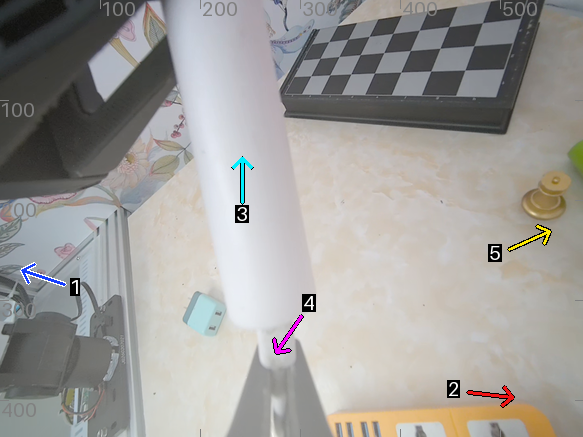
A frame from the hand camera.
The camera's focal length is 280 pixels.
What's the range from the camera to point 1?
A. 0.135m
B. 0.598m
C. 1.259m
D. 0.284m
B
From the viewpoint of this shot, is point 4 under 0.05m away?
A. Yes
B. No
B
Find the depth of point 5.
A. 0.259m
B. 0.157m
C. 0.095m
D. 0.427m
A
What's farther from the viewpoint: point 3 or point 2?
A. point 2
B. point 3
A
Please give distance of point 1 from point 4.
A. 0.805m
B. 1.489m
A
